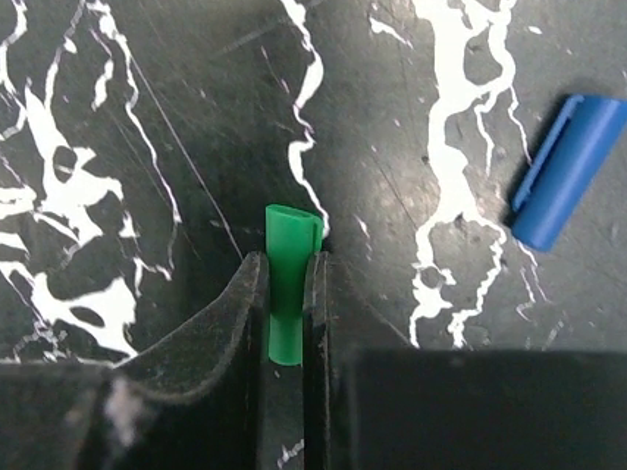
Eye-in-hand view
### Estimate how far from the lens the blue cap located at (570, 171) is. Give it in centimetres.
13.7 centimetres

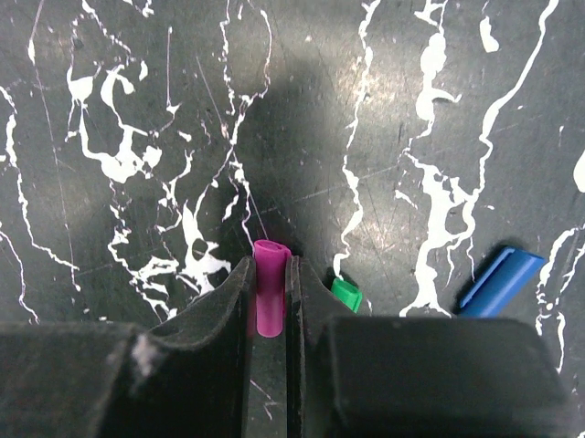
### Estimate how far from the lens the pink cap located at (271, 258) is. Give it in centimetres.
14.0 centimetres

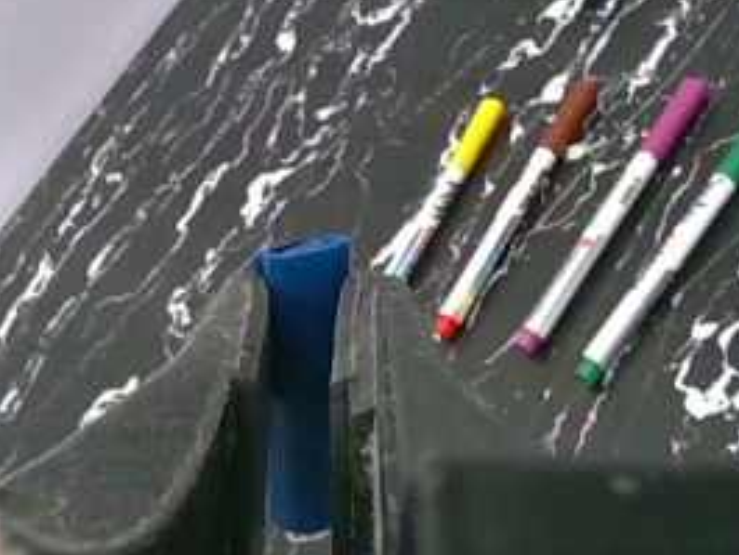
### Estimate how far from the lens the blue cap located at (294, 397) is. Give it in centimetres.
14.1 centimetres

